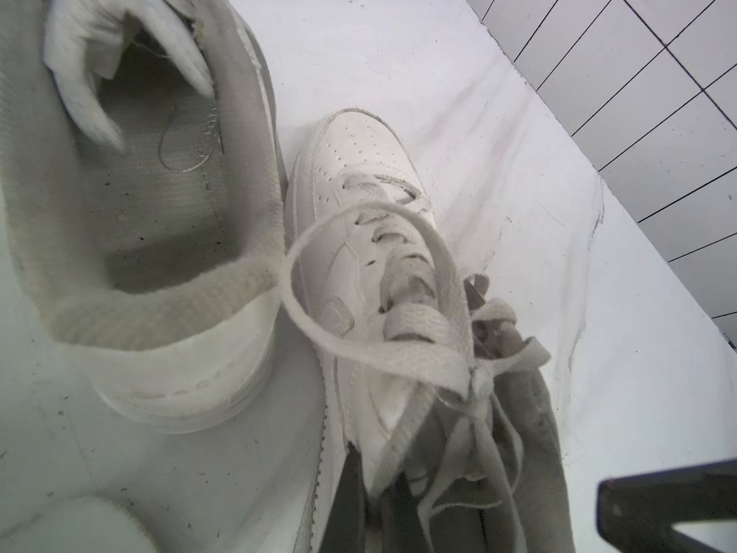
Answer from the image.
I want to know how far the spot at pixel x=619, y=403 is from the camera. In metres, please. 0.256 m
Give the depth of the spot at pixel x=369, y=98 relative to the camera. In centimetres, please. 28.2 cm
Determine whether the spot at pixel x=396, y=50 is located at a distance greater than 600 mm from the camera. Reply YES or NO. NO
